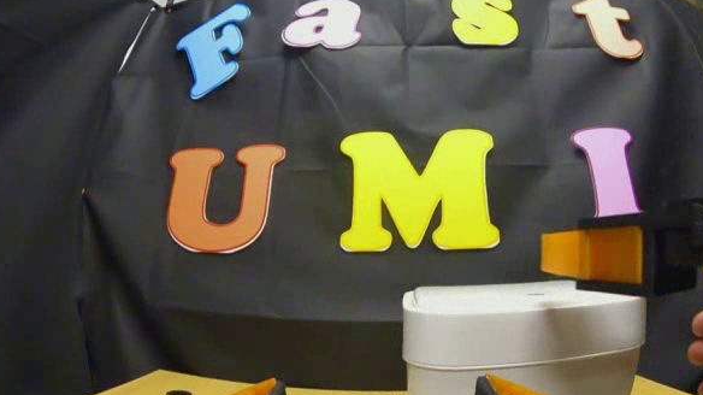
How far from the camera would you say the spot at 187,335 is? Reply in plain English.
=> It's roughly 0.763 m from the lens.
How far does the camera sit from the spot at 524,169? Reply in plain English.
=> 0.743 m, roughly.
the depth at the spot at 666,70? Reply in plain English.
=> Depth: 0.699 m.
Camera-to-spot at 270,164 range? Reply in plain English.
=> Roughly 0.852 m.
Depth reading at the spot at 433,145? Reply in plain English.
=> 0.803 m or so.
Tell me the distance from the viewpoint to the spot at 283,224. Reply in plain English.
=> I'd estimate 0.813 m.
